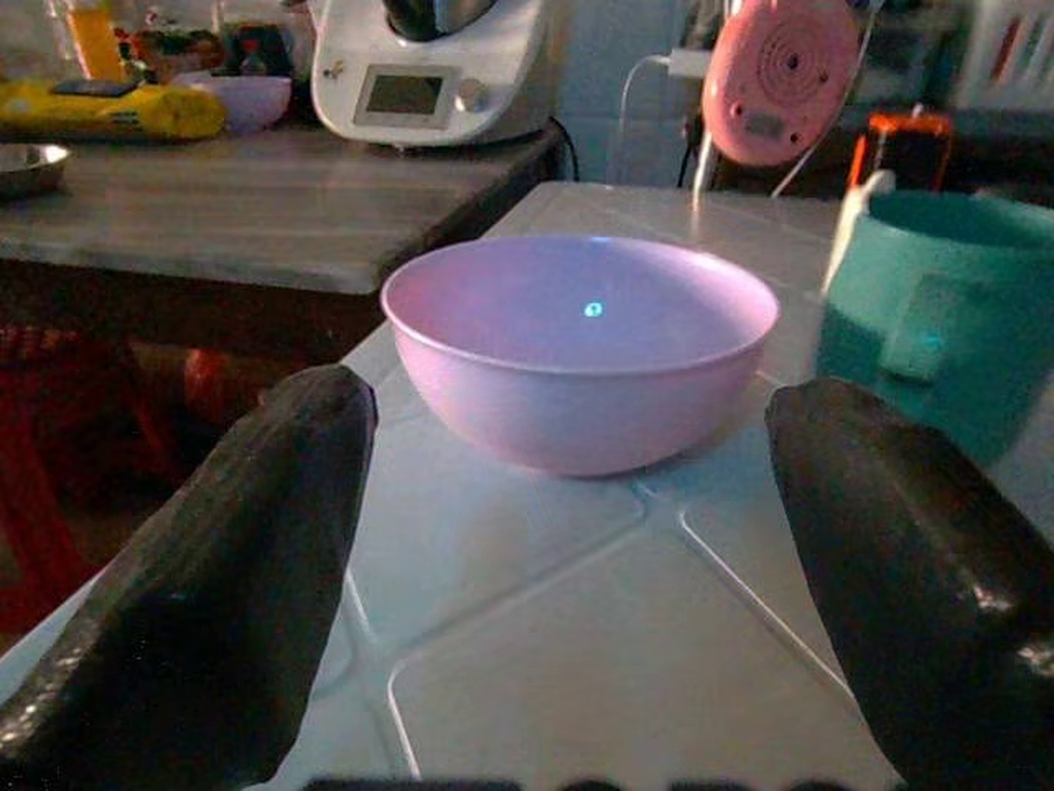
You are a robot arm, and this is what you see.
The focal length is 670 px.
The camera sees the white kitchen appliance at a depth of eighty-one centimetres.
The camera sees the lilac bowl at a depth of thirty centimetres.
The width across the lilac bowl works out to twelve centimetres.
